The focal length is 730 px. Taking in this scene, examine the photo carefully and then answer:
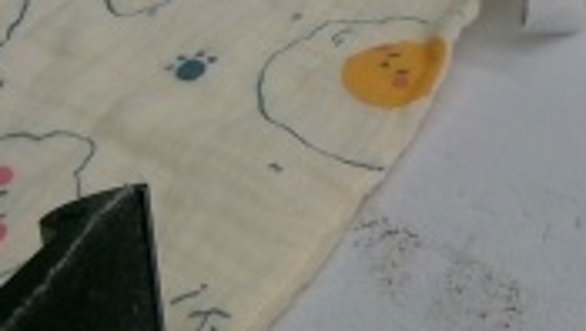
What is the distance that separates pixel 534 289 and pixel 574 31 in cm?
11.2

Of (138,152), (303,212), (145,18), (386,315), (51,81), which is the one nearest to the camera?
(386,315)

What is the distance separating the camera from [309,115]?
0.733 feet

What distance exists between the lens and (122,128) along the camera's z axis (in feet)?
0.74

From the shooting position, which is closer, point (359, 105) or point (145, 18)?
point (359, 105)

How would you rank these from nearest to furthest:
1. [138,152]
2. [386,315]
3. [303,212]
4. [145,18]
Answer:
[386,315]
[303,212]
[138,152]
[145,18]

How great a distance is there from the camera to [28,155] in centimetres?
22.1

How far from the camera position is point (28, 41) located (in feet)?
0.86

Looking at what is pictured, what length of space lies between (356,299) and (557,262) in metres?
0.05

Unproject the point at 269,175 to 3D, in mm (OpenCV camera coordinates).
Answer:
(-6, 3, 207)

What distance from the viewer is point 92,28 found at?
26.5cm

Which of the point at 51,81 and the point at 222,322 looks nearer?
the point at 222,322

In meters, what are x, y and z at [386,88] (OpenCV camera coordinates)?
(0.030, -0.024, 0.228)

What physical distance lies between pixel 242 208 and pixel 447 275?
0.06m

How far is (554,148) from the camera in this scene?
20.6 centimetres

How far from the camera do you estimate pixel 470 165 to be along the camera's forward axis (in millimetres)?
203

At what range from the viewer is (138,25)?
0.871ft

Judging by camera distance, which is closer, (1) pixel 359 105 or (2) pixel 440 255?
(2) pixel 440 255

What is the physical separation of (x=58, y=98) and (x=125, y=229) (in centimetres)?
15.3

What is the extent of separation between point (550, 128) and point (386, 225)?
0.206 feet

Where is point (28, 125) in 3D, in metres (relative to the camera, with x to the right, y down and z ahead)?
(-0.079, -0.012, 0.231)

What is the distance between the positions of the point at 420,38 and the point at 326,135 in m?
0.06

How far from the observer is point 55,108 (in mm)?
236
